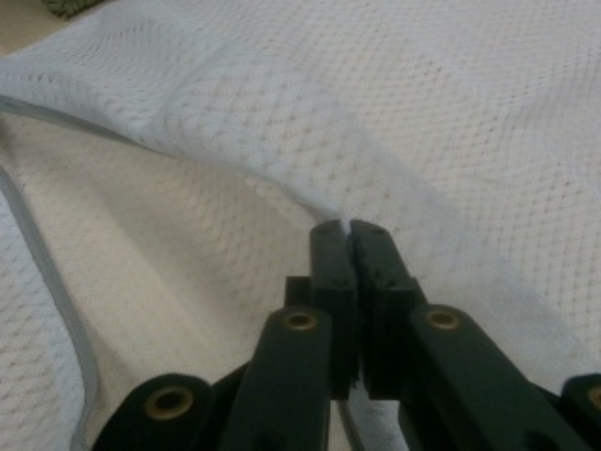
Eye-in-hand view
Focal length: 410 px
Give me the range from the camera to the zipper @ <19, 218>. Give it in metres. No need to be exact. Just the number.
0.18
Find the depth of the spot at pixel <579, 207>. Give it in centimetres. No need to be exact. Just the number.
21
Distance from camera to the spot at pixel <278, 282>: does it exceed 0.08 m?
yes
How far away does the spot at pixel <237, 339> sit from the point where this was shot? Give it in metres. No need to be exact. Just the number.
0.17
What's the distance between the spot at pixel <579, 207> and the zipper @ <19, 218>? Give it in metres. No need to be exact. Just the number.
0.27
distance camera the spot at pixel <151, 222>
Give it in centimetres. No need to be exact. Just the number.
19
